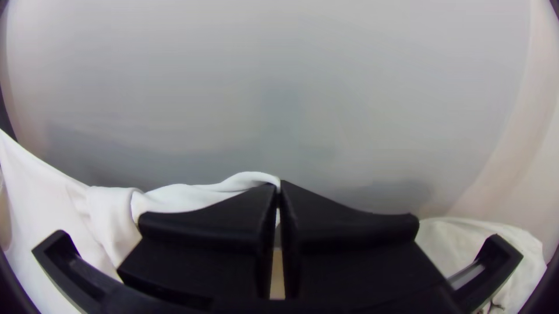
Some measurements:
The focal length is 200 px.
Query: Please report the distance between the lens and point (286, 173). Answer in centimetres.
Result: 32.8
Query: Estimate the distance that separates point (274, 39) and point (351, 199). Answer in centimetres.
Result: 32.6
Query: Does point (363, 48) lie farther from the camera than point (351, 199)? Yes or no?
Result: no
Query: Estimate the real-world distance between point (193, 171) and point (363, 48). Answer in centimetres.
Result: 33.1
Query: Point (200, 170) is how far from the camera in centimetres?
Result: 32.7
